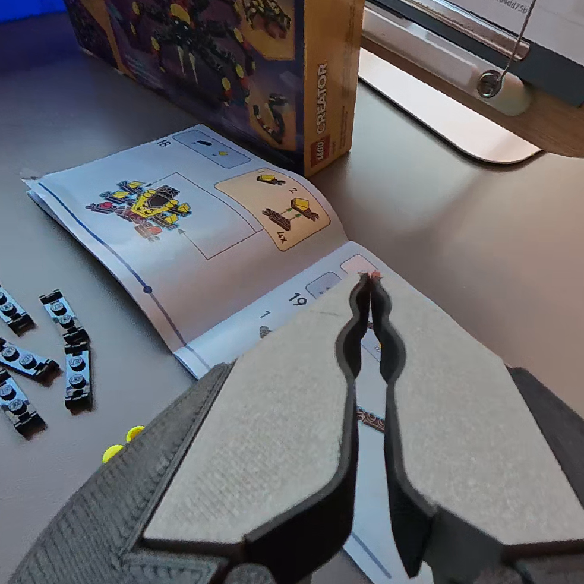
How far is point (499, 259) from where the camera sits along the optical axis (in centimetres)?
24.1

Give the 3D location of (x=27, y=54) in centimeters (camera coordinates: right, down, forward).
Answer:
(-16.5, -15.1, 35.8)

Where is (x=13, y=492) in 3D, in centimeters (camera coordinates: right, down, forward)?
(-9.1, 6.9, 17.6)

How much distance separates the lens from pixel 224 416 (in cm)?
8.6

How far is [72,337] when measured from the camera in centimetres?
21.1

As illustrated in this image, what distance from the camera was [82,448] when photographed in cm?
18.5

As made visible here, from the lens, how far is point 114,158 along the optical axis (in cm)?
28.4

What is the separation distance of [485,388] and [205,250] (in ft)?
0.519

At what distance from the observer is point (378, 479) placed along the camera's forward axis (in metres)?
0.170

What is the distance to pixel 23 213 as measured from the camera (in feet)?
0.862

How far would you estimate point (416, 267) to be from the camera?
238 millimetres

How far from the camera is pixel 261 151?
0.951ft

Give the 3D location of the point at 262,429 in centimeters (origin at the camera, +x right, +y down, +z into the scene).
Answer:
(-0.4, 2.4, 8.2)
